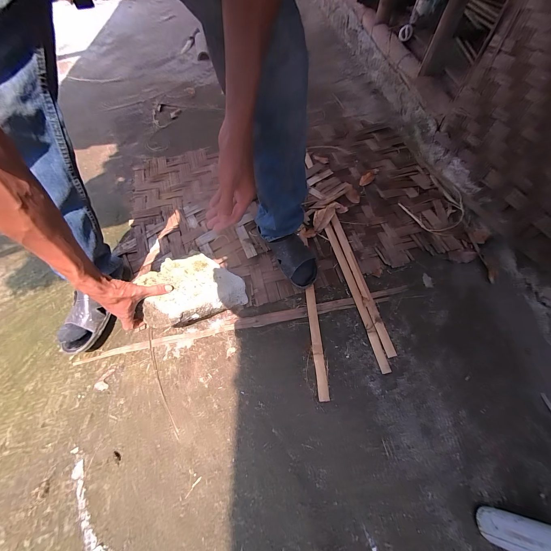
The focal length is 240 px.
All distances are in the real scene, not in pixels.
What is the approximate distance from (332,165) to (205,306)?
2.507ft

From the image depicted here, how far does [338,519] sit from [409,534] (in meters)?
0.131

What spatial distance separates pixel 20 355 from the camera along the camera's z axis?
24.48 inches

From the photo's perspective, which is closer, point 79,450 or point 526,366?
point 79,450

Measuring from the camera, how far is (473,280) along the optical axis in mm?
688

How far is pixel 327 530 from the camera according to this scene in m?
0.453

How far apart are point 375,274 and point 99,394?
30.77 inches

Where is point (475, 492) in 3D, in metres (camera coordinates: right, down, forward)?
(0.387, 0.422, 0.472)

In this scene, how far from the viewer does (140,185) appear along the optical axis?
0.927 meters

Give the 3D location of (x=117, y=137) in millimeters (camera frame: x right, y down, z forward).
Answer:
(-711, -618, 1093)

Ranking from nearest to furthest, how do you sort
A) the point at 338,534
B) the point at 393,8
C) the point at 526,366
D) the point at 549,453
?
the point at 338,534, the point at 549,453, the point at 526,366, the point at 393,8

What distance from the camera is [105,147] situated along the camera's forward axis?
41.20 inches

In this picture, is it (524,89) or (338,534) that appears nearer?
(338,534)

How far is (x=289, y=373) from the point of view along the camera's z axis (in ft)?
1.960

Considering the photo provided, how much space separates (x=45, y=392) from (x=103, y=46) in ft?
6.926

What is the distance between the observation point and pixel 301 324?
65.7 cm

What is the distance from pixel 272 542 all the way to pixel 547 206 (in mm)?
948

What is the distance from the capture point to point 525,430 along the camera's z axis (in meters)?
0.523

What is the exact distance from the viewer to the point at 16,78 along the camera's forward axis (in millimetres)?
328

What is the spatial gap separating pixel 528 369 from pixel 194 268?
2.760 ft

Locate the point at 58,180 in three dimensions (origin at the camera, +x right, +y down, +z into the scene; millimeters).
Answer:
(-379, -166, 425)

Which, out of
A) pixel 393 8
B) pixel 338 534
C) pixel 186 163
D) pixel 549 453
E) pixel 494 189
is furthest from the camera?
pixel 393 8

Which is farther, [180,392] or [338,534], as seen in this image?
[180,392]
